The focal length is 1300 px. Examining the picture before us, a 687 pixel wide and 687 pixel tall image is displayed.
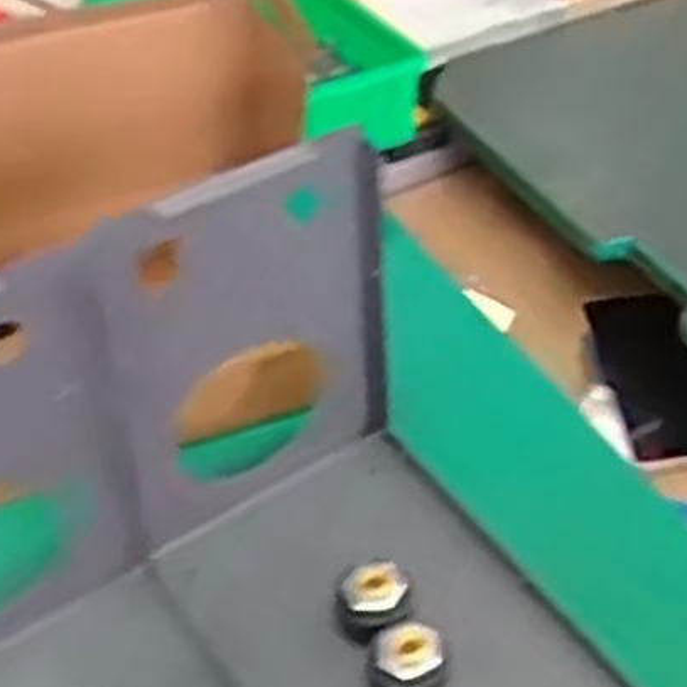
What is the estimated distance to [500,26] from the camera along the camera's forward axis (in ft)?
3.770

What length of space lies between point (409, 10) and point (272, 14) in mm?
499

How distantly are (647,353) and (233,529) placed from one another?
0.364m

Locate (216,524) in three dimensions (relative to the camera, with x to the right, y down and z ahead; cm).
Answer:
(-6.5, 9.3, 70.0)

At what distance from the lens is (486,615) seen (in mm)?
657

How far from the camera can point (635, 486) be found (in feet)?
2.310

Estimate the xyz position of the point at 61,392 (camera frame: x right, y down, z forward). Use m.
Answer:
(-0.127, 0.021, 0.604)

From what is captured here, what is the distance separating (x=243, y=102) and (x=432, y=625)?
1.057 feet

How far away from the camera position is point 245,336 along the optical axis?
66.1cm

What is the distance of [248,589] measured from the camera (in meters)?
0.677

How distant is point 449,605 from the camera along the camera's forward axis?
0.657 meters

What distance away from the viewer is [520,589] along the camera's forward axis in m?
0.670

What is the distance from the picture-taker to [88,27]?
0.668 meters

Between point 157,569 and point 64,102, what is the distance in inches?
9.97

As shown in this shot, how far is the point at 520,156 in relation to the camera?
1306 mm

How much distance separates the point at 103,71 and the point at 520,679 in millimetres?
379

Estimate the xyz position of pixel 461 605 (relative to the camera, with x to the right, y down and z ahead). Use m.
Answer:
(0.060, 0.129, 0.659)
